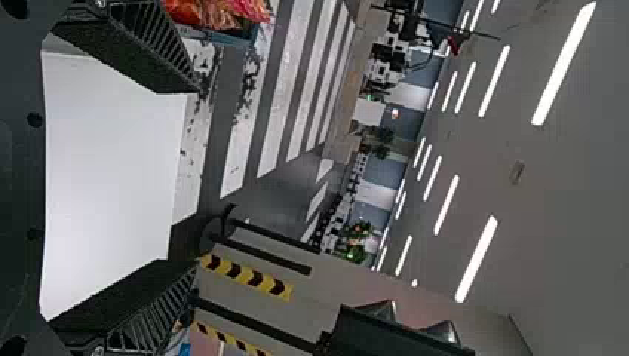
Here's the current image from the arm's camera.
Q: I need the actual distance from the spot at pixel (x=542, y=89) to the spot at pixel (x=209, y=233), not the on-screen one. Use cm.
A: about 395.9 centimetres
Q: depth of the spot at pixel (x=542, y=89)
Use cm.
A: about 371.8 centimetres
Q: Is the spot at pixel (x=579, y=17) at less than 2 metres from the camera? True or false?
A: false
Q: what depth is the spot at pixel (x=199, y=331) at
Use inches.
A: about 109.4 inches
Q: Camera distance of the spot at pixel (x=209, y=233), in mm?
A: about 2571 millimetres
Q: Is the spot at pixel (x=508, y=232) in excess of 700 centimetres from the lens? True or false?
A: false
